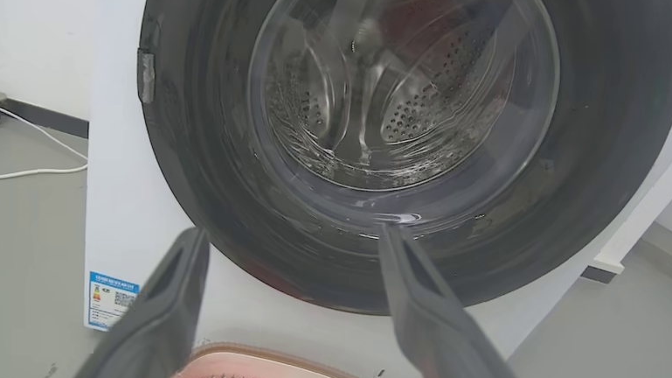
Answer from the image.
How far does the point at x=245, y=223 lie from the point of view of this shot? Around 0.47 m.
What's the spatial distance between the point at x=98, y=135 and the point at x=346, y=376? Around 0.41 m.
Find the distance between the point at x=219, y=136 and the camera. Around 0.43 m.
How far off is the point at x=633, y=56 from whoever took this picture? Around 0.38 m.
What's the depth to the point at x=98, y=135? Around 0.46 m.
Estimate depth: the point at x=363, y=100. Around 0.49 m.
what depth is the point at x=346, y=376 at Around 0.54 m.
